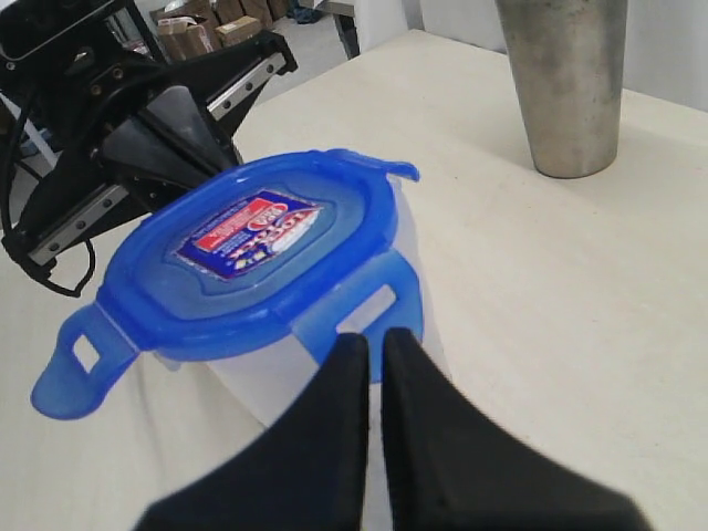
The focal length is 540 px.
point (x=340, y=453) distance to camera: 68 millimeters
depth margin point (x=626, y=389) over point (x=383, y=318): 144 millimeters
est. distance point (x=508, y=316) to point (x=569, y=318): 34 millimeters
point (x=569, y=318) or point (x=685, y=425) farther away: point (x=569, y=318)
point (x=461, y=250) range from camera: 396 millimeters
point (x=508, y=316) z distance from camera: 337 millimeters
